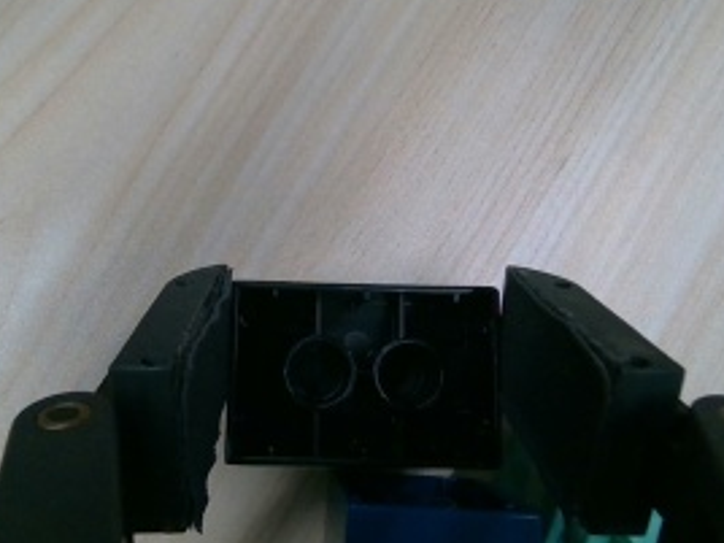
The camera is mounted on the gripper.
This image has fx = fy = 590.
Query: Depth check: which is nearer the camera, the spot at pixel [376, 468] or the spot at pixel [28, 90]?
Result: Looks like the spot at pixel [376, 468].
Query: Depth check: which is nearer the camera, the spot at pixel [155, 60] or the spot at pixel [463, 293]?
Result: Looks like the spot at pixel [463, 293].
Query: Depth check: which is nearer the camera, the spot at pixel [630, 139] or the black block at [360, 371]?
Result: Looks like the black block at [360, 371].
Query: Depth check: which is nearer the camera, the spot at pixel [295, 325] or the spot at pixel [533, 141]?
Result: Looks like the spot at pixel [295, 325].
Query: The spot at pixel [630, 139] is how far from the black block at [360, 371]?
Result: roughly 9.5 cm
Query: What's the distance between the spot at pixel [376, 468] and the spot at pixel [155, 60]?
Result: It comes to 10.2 cm.
